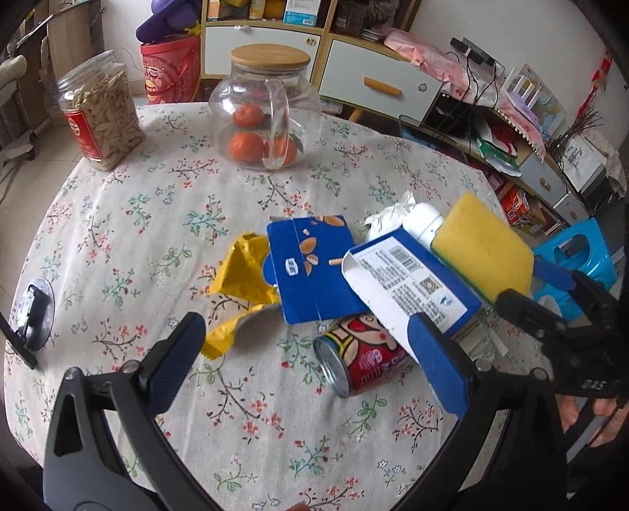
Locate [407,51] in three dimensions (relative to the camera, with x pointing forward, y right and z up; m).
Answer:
(0.496, 0.304, 0.588)

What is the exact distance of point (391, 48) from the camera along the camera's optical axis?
516 mm

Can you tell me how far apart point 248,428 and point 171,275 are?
0.459 feet

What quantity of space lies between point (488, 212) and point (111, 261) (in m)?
0.333

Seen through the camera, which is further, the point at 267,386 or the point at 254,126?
the point at 254,126

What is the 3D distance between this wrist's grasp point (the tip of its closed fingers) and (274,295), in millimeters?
62

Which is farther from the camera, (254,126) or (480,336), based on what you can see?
(254,126)

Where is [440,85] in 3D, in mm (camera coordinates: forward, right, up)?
(540, 421, 507)

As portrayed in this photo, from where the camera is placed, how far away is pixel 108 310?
0.506 ft

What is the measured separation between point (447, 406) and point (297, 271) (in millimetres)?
133

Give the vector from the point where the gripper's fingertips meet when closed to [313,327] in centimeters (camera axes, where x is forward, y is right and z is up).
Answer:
(5.9, 0.7, -3.0)

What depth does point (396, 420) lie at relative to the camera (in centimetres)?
16.1

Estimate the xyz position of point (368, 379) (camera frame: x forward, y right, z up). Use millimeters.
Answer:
(136, 41, -85)

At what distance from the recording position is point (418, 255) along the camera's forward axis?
0.159 metres

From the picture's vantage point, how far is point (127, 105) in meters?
0.208

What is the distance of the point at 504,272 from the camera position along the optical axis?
0.401 feet

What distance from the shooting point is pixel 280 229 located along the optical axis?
19.3 cm

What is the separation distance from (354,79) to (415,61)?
20.5 centimetres

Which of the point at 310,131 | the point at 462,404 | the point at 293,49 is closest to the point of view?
the point at 462,404

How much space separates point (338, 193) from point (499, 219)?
17.3 cm

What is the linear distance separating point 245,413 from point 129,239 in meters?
0.188

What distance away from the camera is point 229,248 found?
0.210 metres

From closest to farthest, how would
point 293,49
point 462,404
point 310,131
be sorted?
point 462,404, point 293,49, point 310,131

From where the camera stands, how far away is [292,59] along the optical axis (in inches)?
7.10

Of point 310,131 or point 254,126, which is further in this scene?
point 310,131

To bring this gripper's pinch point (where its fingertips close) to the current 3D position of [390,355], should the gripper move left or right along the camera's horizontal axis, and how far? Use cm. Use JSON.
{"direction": "right", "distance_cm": 5.8}

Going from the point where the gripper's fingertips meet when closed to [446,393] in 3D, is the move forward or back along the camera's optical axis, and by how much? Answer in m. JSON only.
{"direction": "back", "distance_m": 0.066}
